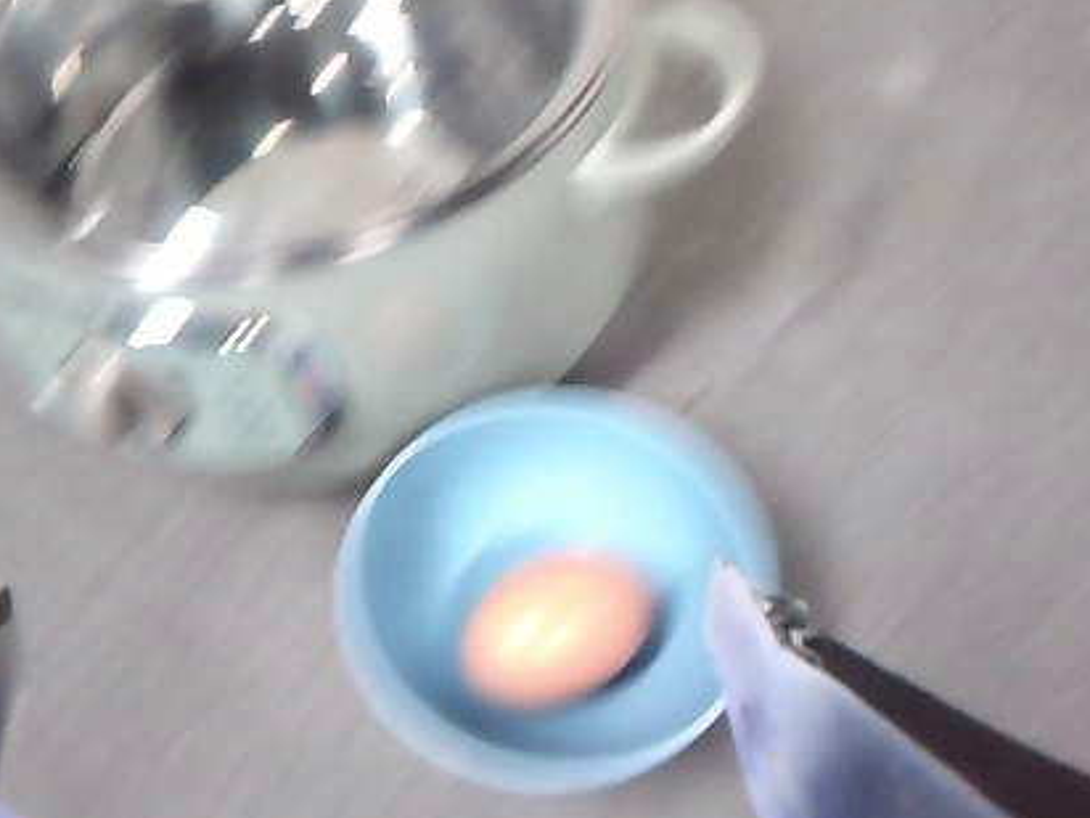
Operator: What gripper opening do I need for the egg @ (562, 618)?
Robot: About 58 mm, judging by the image.
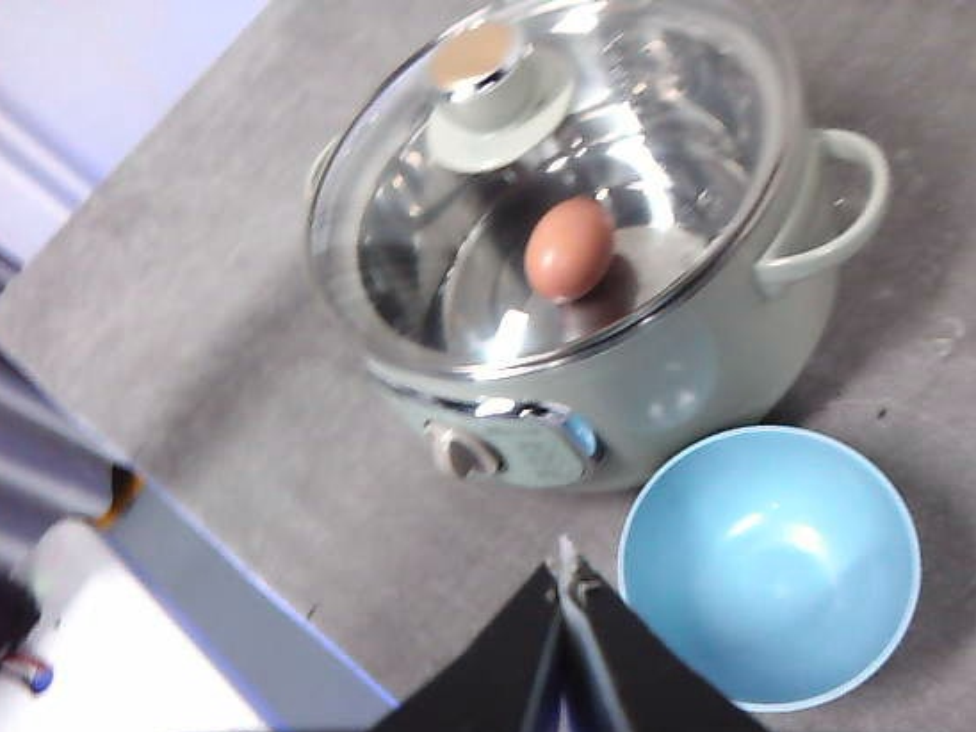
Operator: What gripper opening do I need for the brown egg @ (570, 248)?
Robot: About 42 mm, judging by the image.
